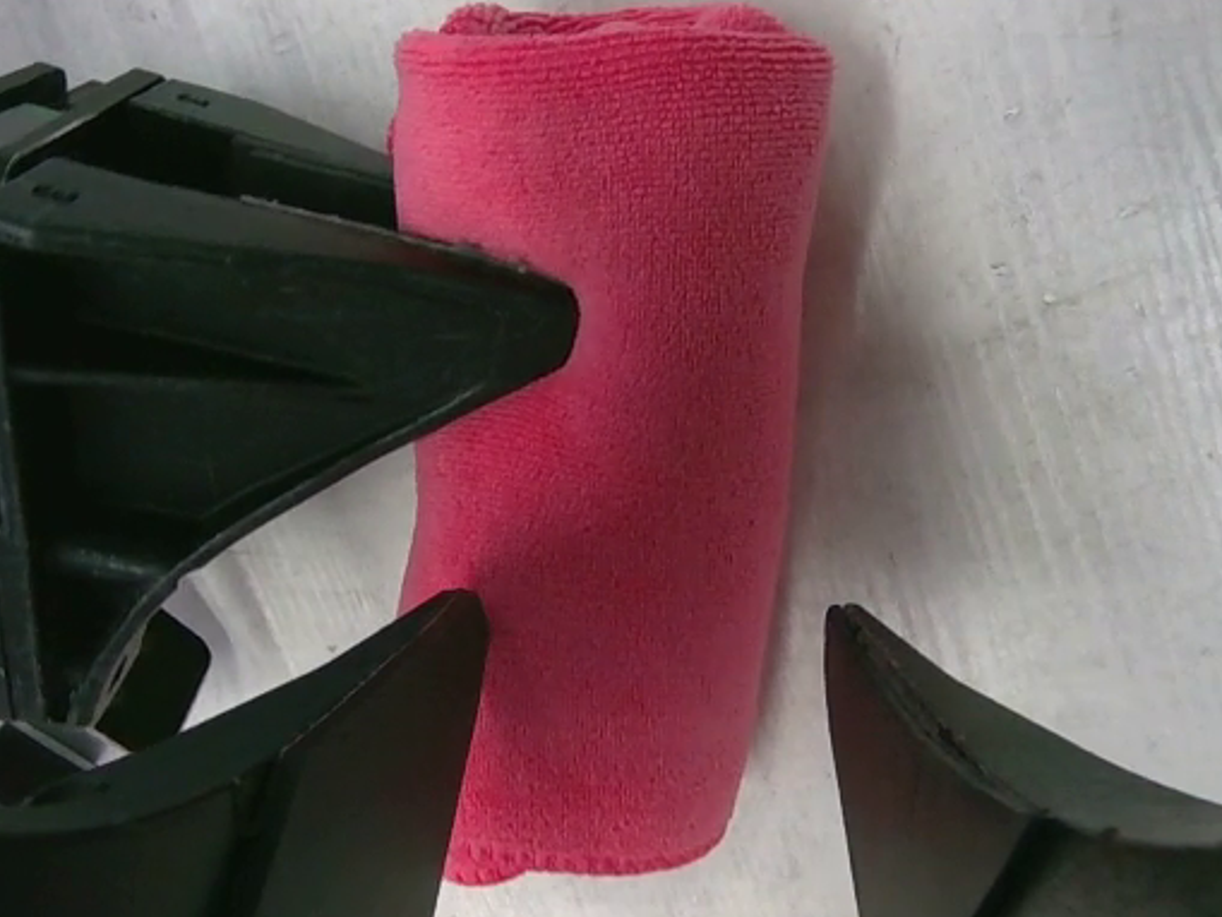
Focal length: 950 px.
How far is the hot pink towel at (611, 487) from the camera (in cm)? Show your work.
Actual size ~ 14.4 cm
Edge pixels: (611, 13), (611, 874)
Size in the image = 874 - 13 = 861 px
Depth = focal length * actual size / size in the image = 950 * 14.4 / 861 = 15.9 cm
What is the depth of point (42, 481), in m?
0.145
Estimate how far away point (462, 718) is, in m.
0.140
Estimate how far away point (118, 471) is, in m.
0.153
